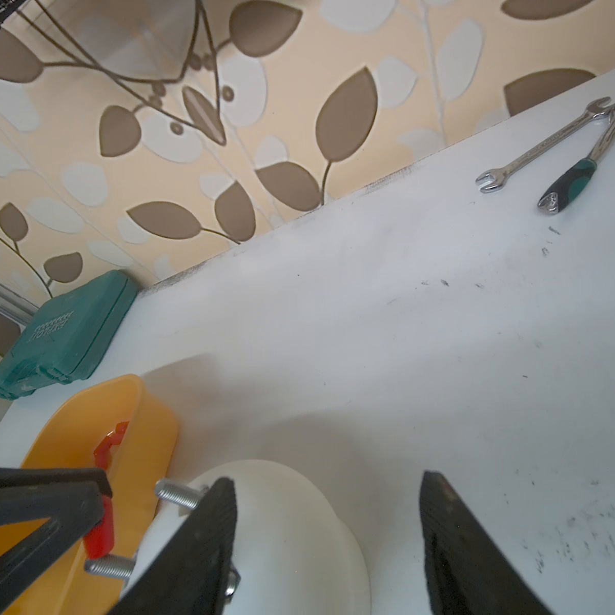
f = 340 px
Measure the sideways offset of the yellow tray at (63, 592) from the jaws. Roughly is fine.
182 mm left
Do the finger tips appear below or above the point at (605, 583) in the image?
above
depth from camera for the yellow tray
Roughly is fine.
239 mm
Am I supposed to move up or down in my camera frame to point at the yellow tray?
down
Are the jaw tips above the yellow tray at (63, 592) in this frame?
yes
